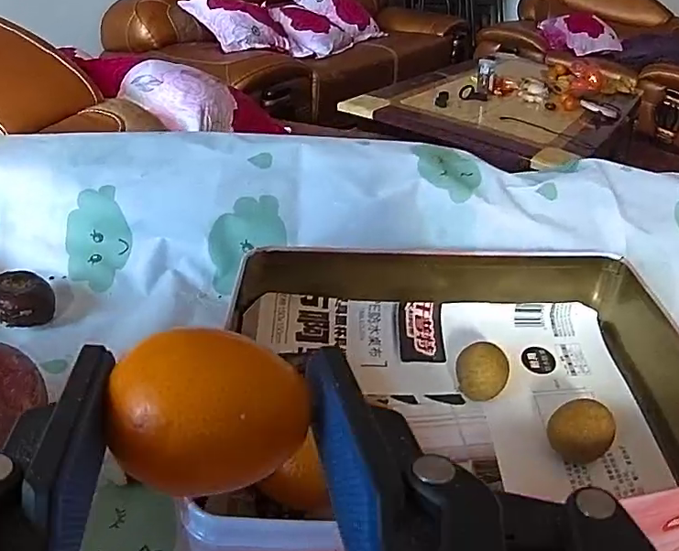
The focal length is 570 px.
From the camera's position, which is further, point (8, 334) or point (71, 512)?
point (8, 334)

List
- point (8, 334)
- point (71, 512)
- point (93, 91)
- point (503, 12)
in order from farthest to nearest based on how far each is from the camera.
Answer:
1. point (503, 12)
2. point (93, 91)
3. point (8, 334)
4. point (71, 512)

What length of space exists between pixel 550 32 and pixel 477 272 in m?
3.482

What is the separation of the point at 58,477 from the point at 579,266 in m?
0.271

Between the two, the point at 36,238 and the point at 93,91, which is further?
the point at 93,91

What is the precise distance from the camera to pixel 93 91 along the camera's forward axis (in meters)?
1.101

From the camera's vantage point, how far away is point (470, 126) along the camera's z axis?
157.9 centimetres

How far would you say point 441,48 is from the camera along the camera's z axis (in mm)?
3163

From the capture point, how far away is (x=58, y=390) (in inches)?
9.24

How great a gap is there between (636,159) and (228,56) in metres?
2.307

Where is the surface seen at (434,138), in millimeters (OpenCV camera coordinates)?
(282, -381, 1567)

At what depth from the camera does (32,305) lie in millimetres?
261

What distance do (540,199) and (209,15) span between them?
232.1 centimetres

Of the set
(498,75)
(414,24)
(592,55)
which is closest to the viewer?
(498,75)

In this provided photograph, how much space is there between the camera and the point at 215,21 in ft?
7.317

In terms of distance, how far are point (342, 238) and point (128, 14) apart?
2454 millimetres

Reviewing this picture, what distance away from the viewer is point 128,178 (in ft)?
1.027

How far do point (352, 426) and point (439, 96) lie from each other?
1.828 m

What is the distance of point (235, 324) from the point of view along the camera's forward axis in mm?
231

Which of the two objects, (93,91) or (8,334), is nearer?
(8,334)

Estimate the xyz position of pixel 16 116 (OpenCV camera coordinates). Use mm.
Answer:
(-642, -317, 966)

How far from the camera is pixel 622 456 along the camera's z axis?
220mm

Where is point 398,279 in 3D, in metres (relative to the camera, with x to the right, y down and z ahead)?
(0.029, 0.002, 0.281)
